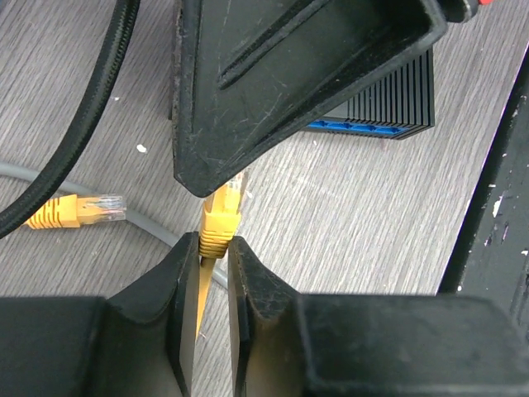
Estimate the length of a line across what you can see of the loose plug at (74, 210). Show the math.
Real size ≈ 1.5 cm
Edges: (74, 194), (75, 227)
Size in the image = √((75 − 74)² + (227 − 194)²) = 33 px
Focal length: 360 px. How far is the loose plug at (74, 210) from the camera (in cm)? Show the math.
Distance from the camera = focal length × real size / size in the image = 360 × 1.5 / 33 = 16.4 cm
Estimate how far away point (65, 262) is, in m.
0.17
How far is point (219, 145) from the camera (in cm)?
10.8
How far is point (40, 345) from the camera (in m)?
0.03
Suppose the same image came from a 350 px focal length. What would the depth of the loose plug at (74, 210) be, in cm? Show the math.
Distance from the camera = focal length × real size / size in the image = 350 × 1.5 / 33 = 15.9 cm
